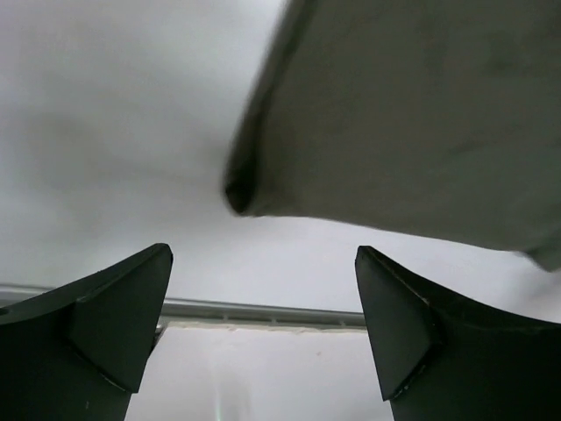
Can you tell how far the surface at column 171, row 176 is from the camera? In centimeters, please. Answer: 19.1 centimeters
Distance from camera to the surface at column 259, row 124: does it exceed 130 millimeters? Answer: yep
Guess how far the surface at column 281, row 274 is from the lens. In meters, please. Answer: 0.282 meters
